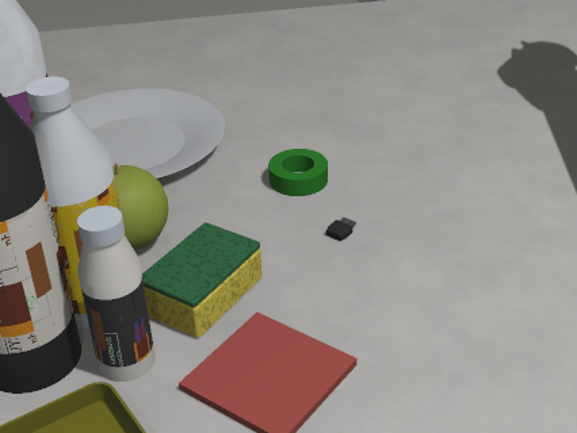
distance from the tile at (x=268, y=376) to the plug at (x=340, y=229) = 0.188 m
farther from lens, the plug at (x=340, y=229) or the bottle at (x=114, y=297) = the plug
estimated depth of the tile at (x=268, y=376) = 0.645 m
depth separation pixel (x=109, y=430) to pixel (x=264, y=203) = 0.227 m
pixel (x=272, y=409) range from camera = 0.619 m
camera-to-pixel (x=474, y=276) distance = 0.740 m
